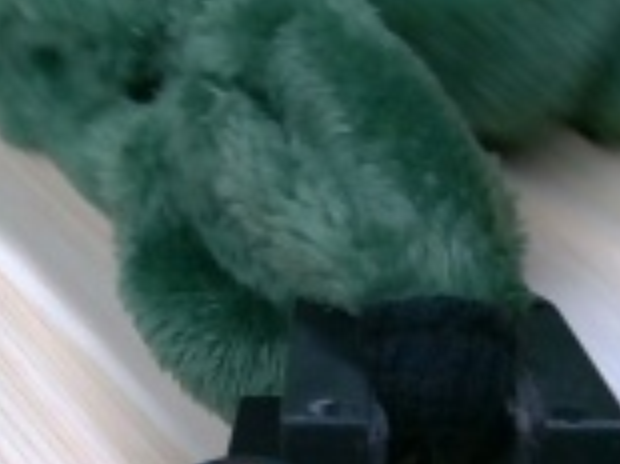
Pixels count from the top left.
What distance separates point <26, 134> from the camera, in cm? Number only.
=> 16.8
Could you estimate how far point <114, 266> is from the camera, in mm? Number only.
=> 173
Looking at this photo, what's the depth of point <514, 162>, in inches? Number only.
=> 6.9
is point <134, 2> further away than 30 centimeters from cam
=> no
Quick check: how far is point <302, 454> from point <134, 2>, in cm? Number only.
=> 9.5
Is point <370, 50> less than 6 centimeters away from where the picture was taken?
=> no
